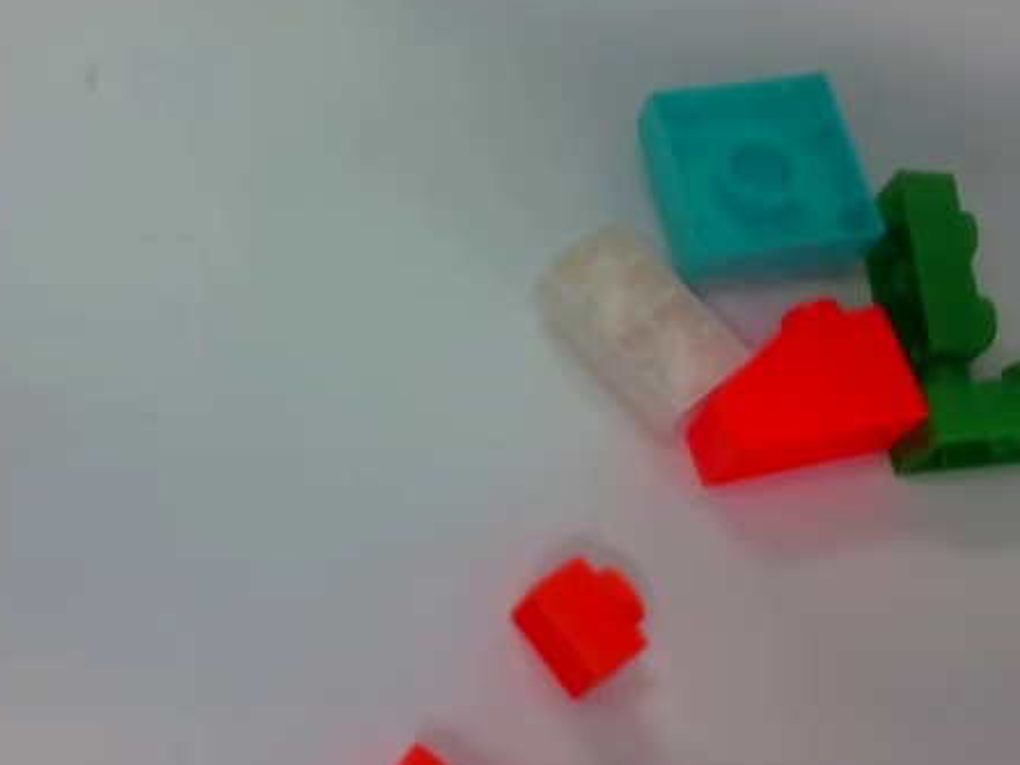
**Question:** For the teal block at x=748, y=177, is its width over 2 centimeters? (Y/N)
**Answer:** Y

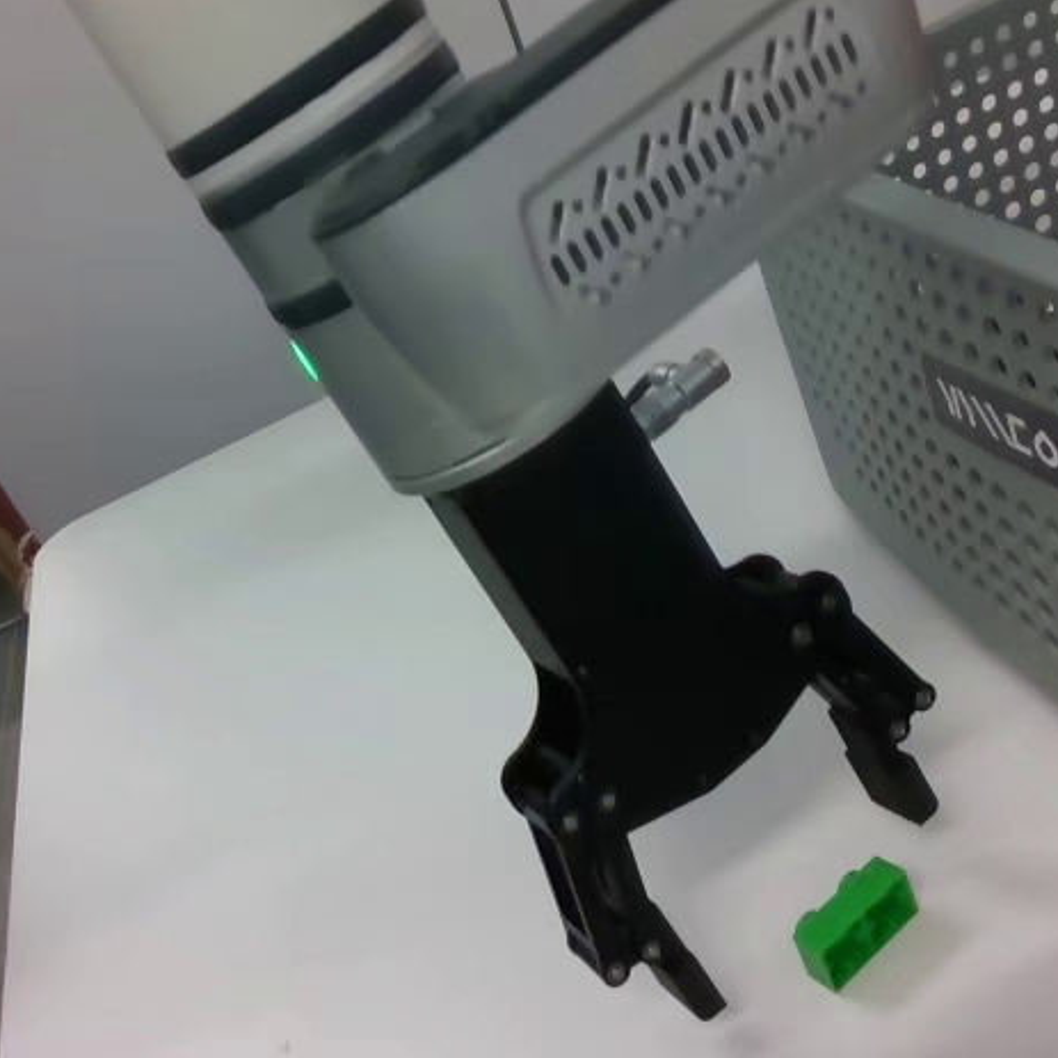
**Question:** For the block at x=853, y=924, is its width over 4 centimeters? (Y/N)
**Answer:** N

